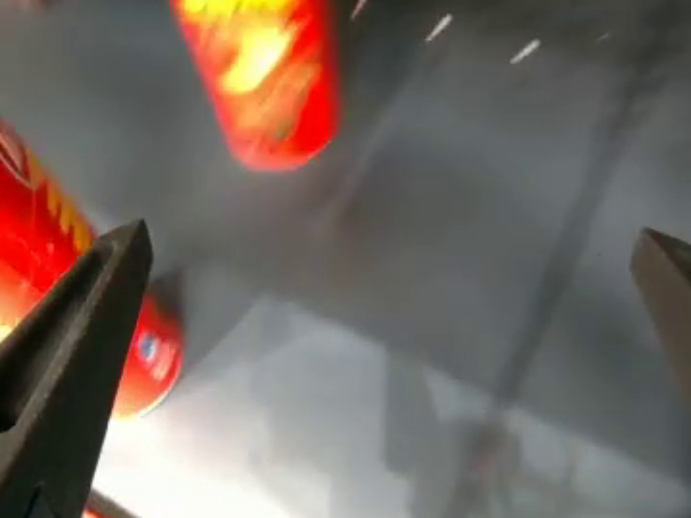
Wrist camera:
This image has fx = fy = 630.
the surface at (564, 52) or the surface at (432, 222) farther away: The surface at (432, 222)
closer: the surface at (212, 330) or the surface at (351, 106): The surface at (212, 330)
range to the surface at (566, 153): 36.3 cm
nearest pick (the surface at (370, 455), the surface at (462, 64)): The surface at (370, 455)
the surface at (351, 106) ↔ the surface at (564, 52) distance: 14.2 cm
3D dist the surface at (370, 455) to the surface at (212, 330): 10.8 cm
